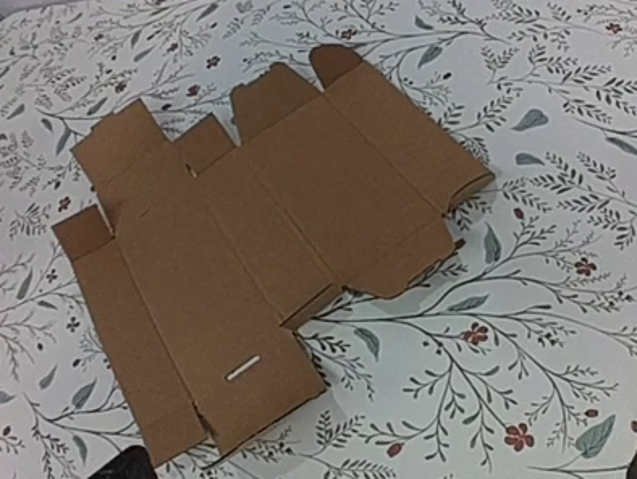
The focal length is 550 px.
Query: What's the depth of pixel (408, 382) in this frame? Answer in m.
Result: 0.356
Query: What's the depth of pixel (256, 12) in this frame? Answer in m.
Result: 0.575
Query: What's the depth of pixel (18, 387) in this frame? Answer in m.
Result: 0.442
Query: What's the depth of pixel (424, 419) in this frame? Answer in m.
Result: 0.342
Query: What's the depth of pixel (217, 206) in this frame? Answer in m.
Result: 0.463
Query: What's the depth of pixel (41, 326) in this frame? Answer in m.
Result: 0.465
